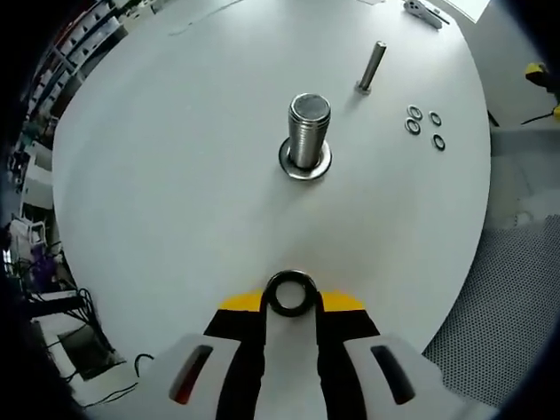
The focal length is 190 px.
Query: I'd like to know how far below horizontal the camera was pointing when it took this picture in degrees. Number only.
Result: 82
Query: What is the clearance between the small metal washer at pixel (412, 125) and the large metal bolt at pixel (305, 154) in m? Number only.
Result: 0.094
